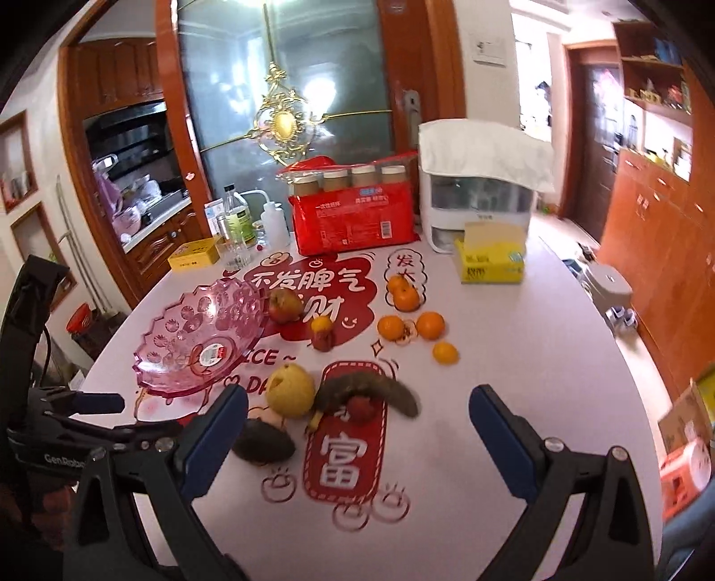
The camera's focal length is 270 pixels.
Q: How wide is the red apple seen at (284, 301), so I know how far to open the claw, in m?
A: 0.062 m
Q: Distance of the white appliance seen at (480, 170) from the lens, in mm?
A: 433 mm
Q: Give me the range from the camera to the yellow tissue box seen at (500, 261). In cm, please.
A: 46.8 cm
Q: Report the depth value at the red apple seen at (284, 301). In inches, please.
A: 17.9 in
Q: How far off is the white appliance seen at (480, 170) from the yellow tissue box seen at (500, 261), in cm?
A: 17.9 cm
